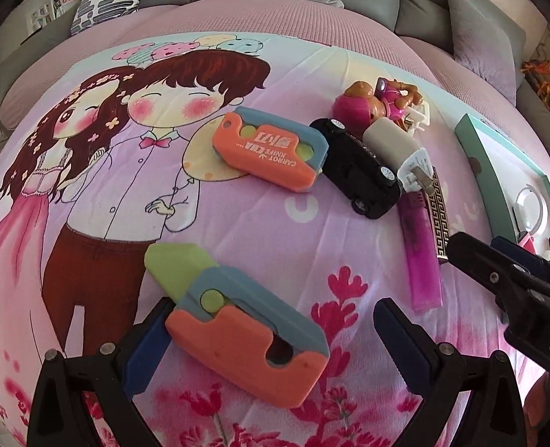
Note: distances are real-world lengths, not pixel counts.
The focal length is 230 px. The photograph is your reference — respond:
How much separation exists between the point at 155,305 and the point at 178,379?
0.040 meters

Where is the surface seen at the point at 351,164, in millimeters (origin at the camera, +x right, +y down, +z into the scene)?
(46, -36, 130)

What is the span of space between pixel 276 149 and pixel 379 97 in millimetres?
104

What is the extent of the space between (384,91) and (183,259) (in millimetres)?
185

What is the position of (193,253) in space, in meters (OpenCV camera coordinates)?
(-0.040, 0.014, 0.107)

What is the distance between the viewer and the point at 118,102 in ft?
0.528

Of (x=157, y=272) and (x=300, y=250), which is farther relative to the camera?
(x=300, y=250)

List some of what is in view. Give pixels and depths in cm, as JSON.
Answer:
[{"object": "black toy car", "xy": [358, 171], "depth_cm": 12.8}, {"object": "orange-and-blue toy carrot knife", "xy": [238, 321], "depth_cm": 8.7}]

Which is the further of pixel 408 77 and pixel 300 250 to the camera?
pixel 408 77

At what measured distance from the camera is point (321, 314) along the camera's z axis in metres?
0.110

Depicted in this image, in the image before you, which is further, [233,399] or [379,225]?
[379,225]

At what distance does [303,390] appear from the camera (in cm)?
7.7

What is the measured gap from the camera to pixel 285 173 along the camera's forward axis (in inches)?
5.06

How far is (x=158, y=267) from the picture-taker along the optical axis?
0.103 metres

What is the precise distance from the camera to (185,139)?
0.153 m

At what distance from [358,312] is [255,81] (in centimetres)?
20.2

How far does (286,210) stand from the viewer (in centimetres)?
13.5

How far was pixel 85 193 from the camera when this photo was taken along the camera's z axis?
12.5cm
